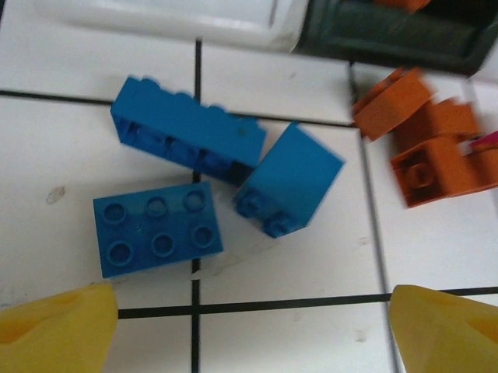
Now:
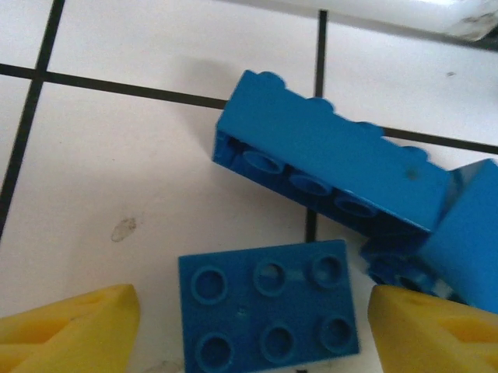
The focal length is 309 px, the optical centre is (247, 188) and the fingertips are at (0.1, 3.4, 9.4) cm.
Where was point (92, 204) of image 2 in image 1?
[29, 179]
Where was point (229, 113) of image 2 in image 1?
[118, 104]
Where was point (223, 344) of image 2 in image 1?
[126, 248]
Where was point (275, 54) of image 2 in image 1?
[163, 68]
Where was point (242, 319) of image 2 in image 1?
[139, 233]
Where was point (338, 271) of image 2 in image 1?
[203, 199]
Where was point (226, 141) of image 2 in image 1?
[126, 126]
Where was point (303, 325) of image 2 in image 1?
[180, 233]
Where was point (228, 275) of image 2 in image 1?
[127, 205]
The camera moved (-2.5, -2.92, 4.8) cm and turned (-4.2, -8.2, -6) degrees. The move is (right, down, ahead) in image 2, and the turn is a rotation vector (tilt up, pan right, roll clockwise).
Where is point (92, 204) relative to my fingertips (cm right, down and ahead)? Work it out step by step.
In image 1: (29, 179)
Lens distortion: small
Without the rotation = (29, 179) rotated by (4.2, 8.2, 6) degrees = (91, 139)
Shift in y = 139 - 204 = -65 px
Pixels from centre = 139 - 188 = -49 px
Depth = (focal length * move down - pixels from centre * move ahead) / shift = (309 * (-2.92) - (-49) * 4.8) / (-65) = (-902.28 - (-235.2)) / (-65) = -667.08 / (-65) = 10.3 cm
Right of the camera = (x - centre x) * depth / focal length = (92 - 247) * 10.3 / 309 = -5.2 cm
Down from the camera = (y - centre y) * depth / focal length = (204 - 188) * 10.3 / 309 = 0.5 cm
Offset = (right, down, depth) - fingertips = (-5.2, 0.5, 10.3) - (0.1, 3.4, 9.4) = (-5.3, -2.9, 0.9) cm
Between the fingers? no
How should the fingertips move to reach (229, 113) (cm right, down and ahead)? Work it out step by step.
In image 1: (118, 104)
Lens distortion: small
Without the rotation = (118, 104) rotated by (4.2, 8.2, 6) degrees = (175, 73)
Shift in x = 175 - 229 = -54 px
Pixels from centre = 175 - 247 = -72 px
Depth = (focal length * move right - pixels from centre * move ahead) / shift = (309 * (-2.5) - (-72) * 4.8) / (-54) = (-772.5 - (-345.6)) / (-54) = -426.9 / (-54) = 7.9 cm
Right of the camera = (x - centre x) * depth / focal length = (229 - 247) * 7.9 / 309 = -0.5 cm
Down from the camera = (y - centre y) * depth / focal length = (113 - 188) * 7.9 / 309 = -1.9 cm
Offset = (right, down, depth) - fingertips = (-0.5, -1.9, 7.9) - (0.1, 3.4, 9.4) = (-0.6, -5.3, -1.5) cm
Between the fingers? no
